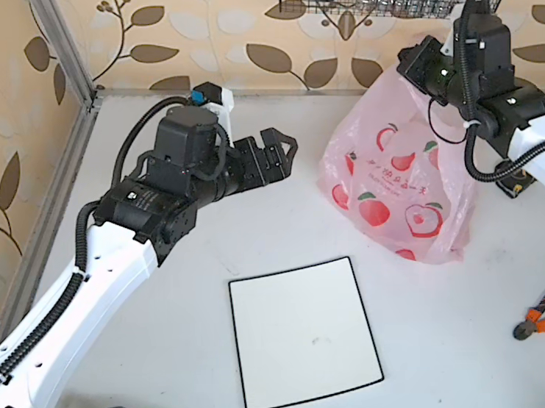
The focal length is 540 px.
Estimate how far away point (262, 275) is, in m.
0.942
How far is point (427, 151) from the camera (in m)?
0.886
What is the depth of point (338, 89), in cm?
128.3
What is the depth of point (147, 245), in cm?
51.2
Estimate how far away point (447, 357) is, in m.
0.862
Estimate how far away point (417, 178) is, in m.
0.907
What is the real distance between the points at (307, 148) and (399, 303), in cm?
31.3
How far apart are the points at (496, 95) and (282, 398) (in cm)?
53.5
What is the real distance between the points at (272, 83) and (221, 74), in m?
0.118
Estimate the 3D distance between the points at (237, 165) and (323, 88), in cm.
61.0
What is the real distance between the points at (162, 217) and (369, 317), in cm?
49.2
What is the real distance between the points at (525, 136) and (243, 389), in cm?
55.1
